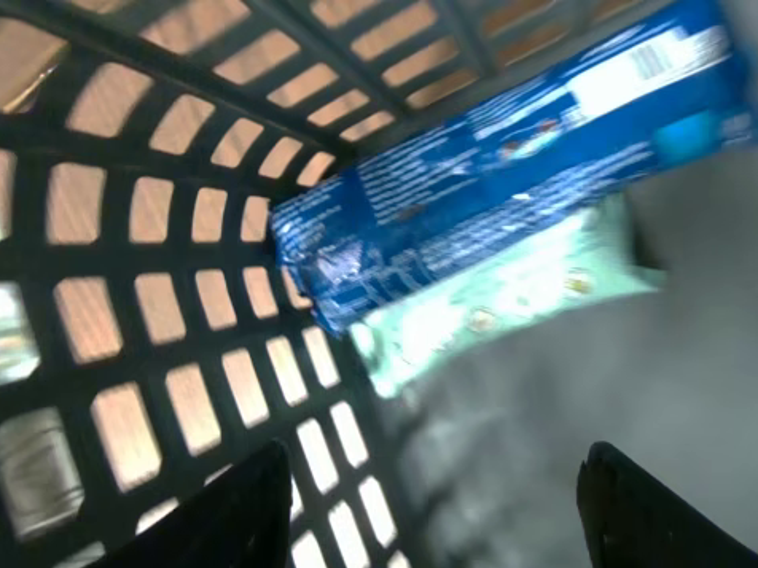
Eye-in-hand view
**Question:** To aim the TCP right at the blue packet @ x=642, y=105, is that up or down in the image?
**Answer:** up

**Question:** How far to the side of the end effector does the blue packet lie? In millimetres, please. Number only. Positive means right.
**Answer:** +69

